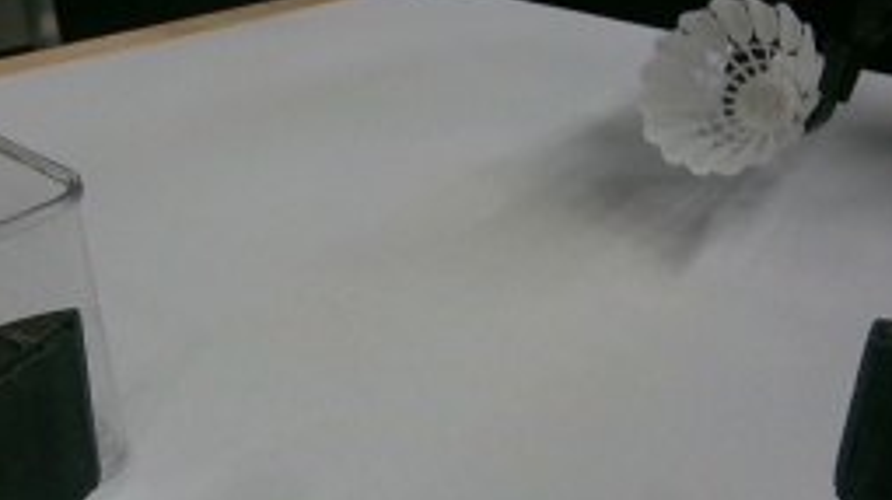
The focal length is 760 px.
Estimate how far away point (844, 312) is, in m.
0.275
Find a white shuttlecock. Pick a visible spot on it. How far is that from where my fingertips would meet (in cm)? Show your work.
Where the fingertips would meet: pixel (460, 365), depth ≈ 11.4 cm
White shuttlecock: pixel (732, 71), depth ≈ 28.9 cm
Forward = object depth − fingertip depth = 28.9 − 11.4 = 17.5 cm
Right of the fingertips ≈ 11.9 cm
Down from the fingertips ≈ -10.1 cm
Distance = √(forward² + right² + down²) = √(17.5² + 11.9² + (-10.1)²) = 23.4 cm
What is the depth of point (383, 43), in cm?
52.1
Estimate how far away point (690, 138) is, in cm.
29.9
